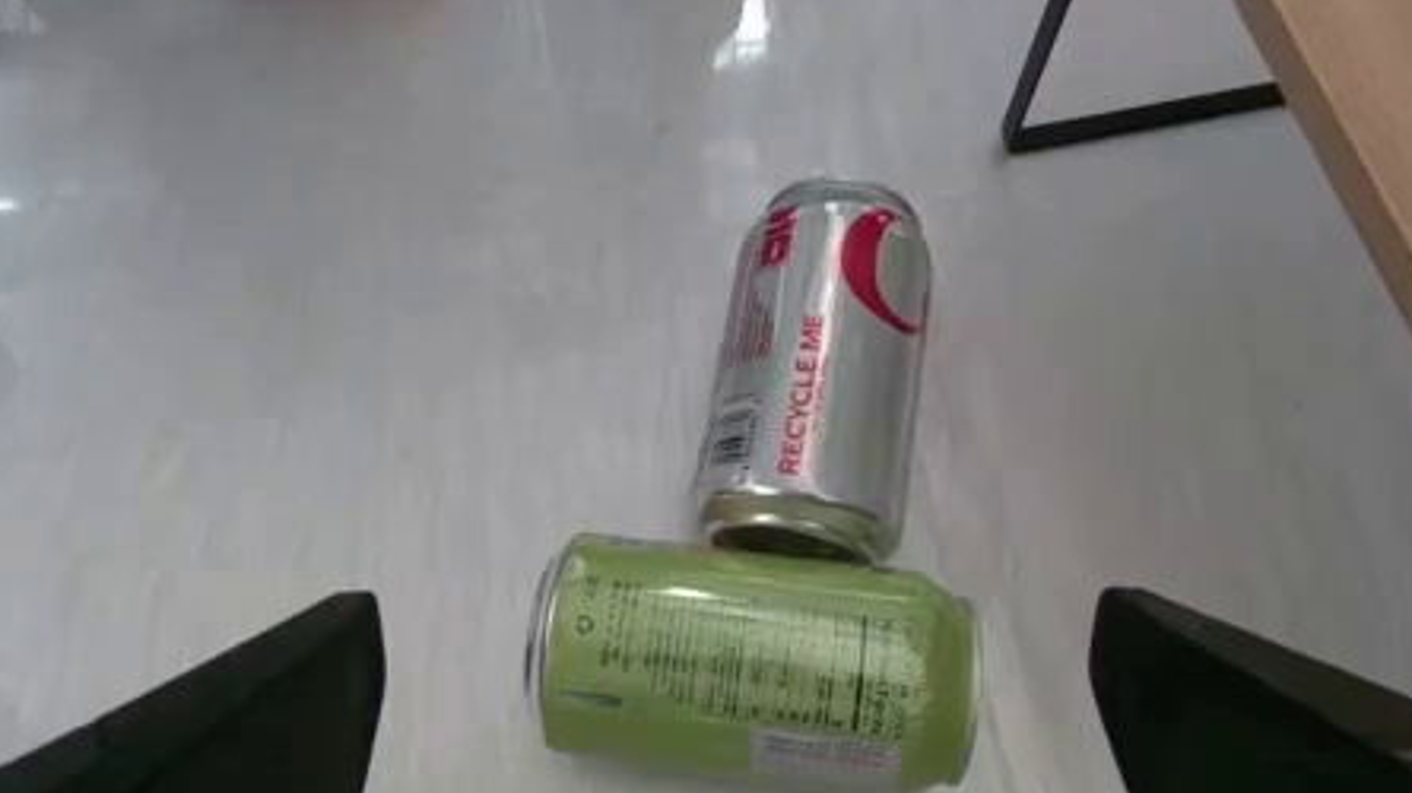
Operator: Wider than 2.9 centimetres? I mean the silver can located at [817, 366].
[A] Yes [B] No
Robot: [A] Yes
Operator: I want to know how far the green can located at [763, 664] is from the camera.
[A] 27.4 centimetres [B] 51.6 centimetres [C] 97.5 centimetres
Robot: [A] 27.4 centimetres
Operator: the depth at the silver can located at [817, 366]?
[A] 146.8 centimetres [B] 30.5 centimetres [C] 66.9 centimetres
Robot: [B] 30.5 centimetres
